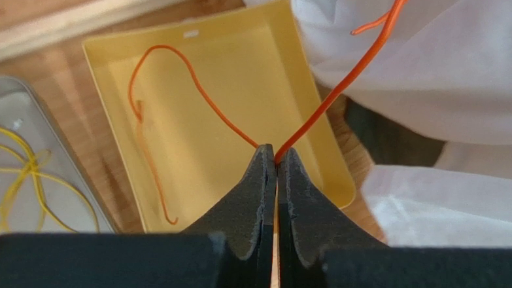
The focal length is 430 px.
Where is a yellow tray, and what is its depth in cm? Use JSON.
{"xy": [239, 46], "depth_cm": 43.6}
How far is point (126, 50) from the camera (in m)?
0.38
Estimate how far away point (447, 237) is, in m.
0.20
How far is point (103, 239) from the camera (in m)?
0.03
